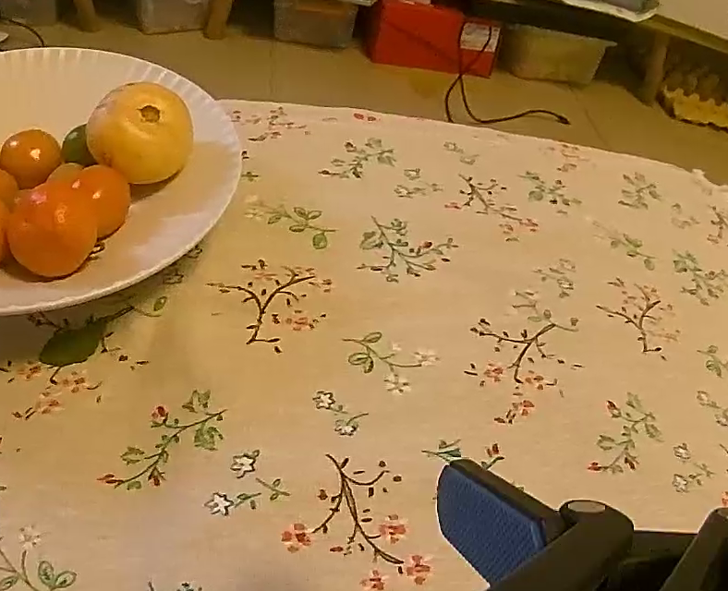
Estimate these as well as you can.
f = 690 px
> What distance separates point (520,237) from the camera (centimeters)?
37.0 centimeters
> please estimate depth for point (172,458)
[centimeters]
24.0 centimeters
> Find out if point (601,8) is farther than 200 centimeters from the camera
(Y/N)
N
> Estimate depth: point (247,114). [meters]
0.404 meters
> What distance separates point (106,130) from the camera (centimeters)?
28.7 centimeters
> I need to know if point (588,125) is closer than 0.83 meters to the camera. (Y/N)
N
